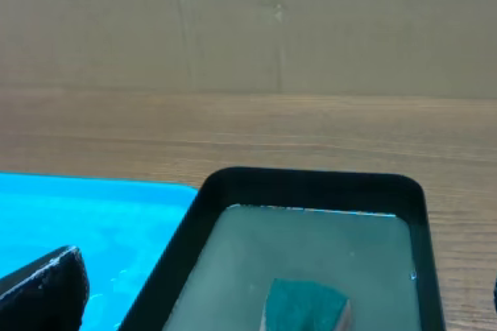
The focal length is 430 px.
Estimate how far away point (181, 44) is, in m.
0.656
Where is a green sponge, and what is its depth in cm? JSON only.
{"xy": [306, 319], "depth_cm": 26.2}
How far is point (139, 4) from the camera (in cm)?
64.3
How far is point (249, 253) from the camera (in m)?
0.348
